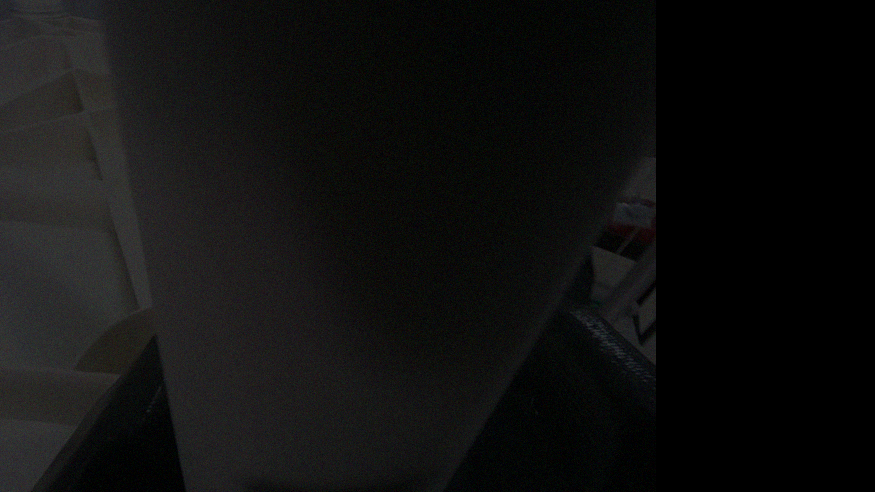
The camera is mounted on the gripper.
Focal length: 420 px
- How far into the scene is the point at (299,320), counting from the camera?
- 53 mm
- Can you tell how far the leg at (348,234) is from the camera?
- 47 mm
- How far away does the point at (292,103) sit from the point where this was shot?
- 43 mm
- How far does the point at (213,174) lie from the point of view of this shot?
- 48 mm
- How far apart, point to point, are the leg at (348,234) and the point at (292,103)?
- 15 mm
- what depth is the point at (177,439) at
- 64 mm
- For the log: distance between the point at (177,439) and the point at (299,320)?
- 31 mm
